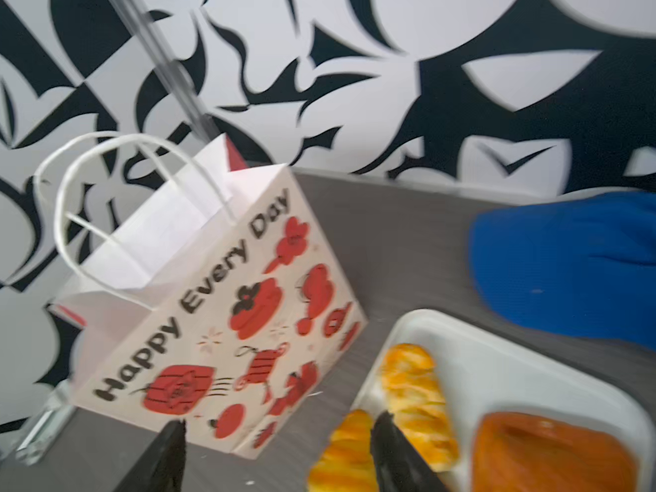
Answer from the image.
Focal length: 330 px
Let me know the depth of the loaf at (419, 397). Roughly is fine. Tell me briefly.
Depth: 34cm.

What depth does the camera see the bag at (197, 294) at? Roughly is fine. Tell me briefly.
Roughly 23cm from the viewpoint.

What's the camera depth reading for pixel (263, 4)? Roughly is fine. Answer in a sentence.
Pixel (263, 4) sits about 47cm away.

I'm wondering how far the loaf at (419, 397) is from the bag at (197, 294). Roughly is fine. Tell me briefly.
Looks like 24cm.

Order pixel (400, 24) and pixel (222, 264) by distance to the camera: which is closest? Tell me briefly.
Pixel (222, 264), by the look of it.

